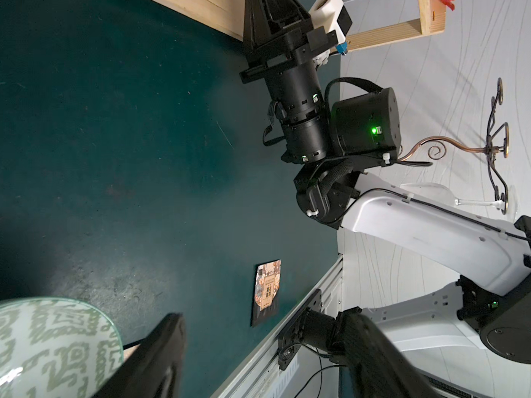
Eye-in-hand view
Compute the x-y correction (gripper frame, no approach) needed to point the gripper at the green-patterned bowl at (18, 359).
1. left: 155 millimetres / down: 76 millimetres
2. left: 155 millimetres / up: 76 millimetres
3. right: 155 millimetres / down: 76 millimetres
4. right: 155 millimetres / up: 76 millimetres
1.
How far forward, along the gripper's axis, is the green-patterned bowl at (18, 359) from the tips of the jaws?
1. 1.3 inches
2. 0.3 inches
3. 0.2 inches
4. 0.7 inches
1.
